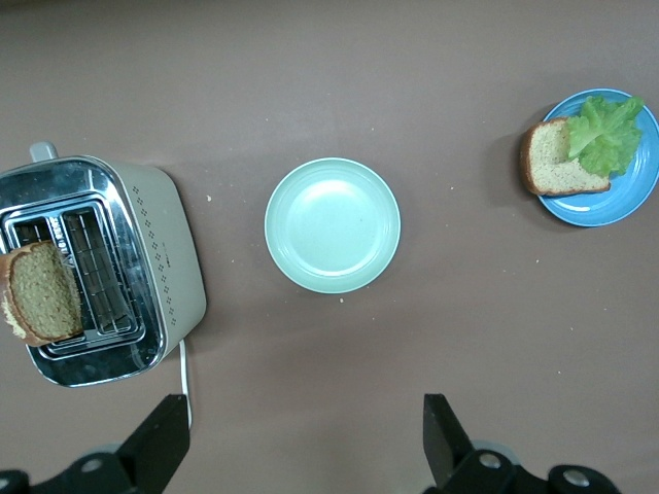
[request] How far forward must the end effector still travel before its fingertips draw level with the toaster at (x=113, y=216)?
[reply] Approximately 260 millimeters
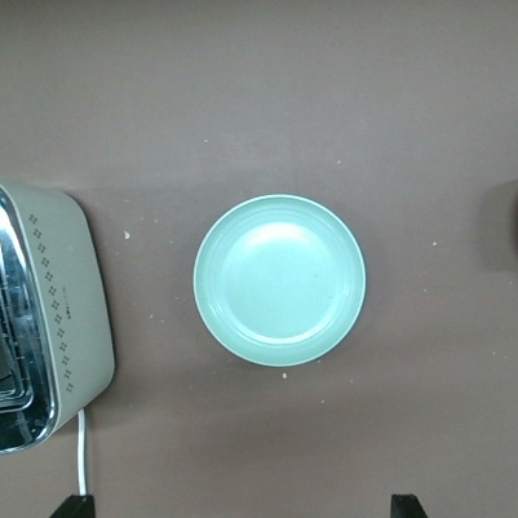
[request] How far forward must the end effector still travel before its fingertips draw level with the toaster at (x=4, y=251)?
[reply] Approximately 262 millimeters
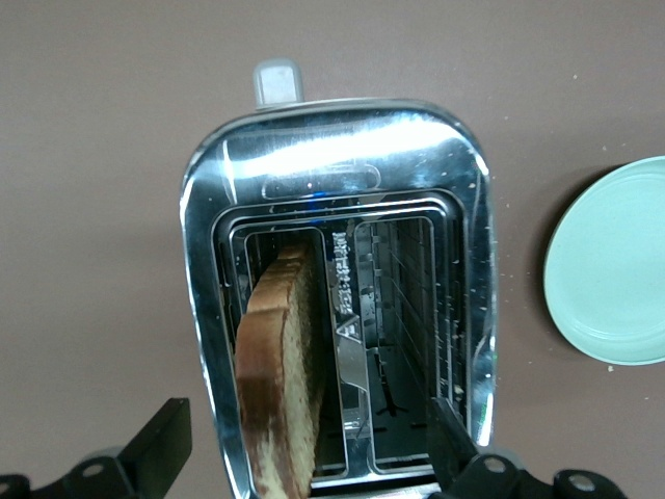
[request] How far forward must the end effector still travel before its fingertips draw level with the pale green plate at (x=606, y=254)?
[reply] Approximately 222 millimeters
